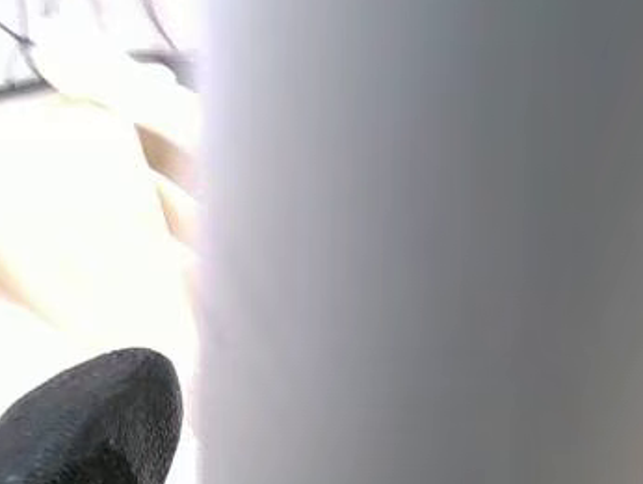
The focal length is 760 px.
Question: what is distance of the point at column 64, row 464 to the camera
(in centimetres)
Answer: around 6.8 cm

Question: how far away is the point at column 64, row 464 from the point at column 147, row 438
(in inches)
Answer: around 0.7 in

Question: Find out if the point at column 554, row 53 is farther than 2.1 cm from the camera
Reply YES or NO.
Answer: YES

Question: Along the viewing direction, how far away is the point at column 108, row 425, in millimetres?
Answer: around 75 mm

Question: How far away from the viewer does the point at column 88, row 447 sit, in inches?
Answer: around 2.8 in

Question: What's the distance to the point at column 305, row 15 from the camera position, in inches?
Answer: around 2.4 in

